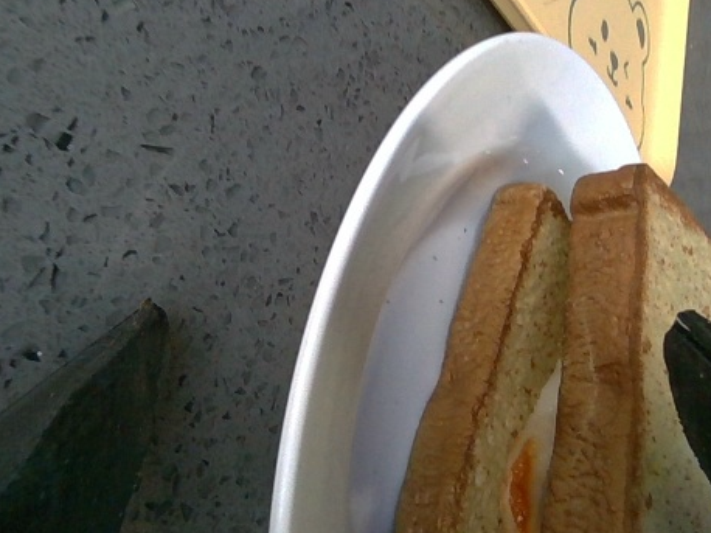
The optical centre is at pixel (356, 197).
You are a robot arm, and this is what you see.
**Please provide the camera-relative position of the slice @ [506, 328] as an (x, y, z) triple in cm, using the convention x forward, y right, z up.**
(15.7, 3.8, -3.4)

